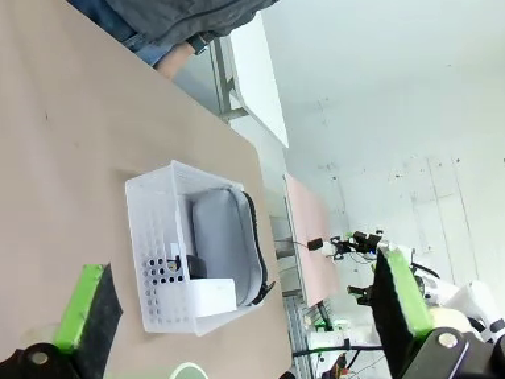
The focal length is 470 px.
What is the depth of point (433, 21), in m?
3.099
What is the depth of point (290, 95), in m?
3.945
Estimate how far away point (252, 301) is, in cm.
70.4
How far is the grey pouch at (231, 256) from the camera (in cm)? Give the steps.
Real size ≈ 18.4 cm
Opposite edges: (215, 189), (244, 305)
Apparent size = √((244 - 215)² + (305 - 189)²) = 120 px
Distance = focal length · real size / apparent size = 470 · 18.4 / 120 = 72.1 cm
